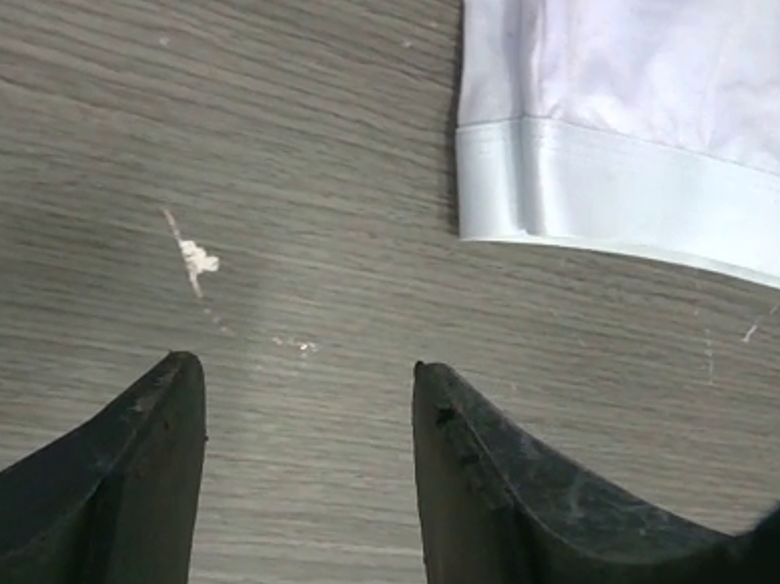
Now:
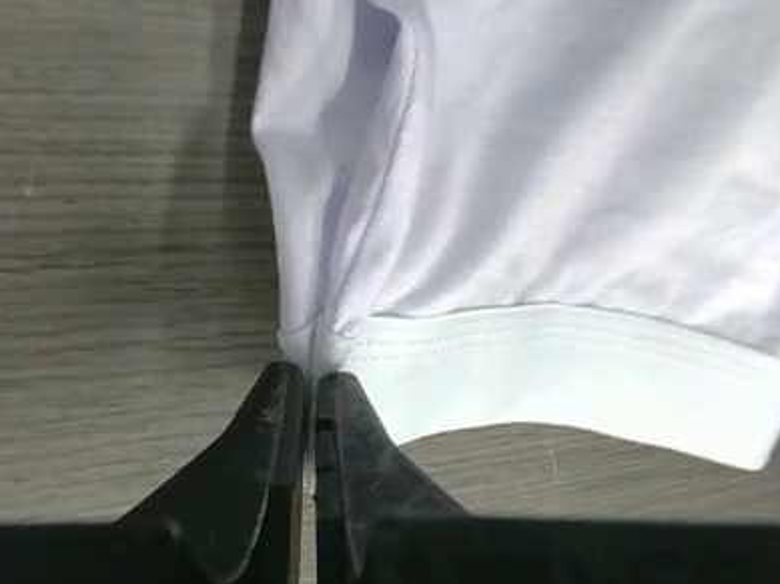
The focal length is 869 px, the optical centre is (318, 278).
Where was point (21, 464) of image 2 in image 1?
[378, 223]
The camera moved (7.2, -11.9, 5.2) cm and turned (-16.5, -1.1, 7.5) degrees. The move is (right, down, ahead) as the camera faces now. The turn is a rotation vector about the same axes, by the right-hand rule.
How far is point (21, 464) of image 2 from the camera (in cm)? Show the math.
Same point in image 1: (378, 223)
Lens distortion: small
Without the rotation = (378, 223) rotated by (16.5, 1.1, -7.5) degrees = (374, -49)
Disparity in y = -49 - 464 = -513 px
Pixels from centre = -49 - 278 = -327 px
Depth = (focal length · move down - pixels from centre · move ahead) / disparity = (869 · (-11.9) - (-327) · 5.2) / (-513) = (-10341.1 - (-1700.4)) / (-513) = -8640.7 / (-513) = 16.8 cm
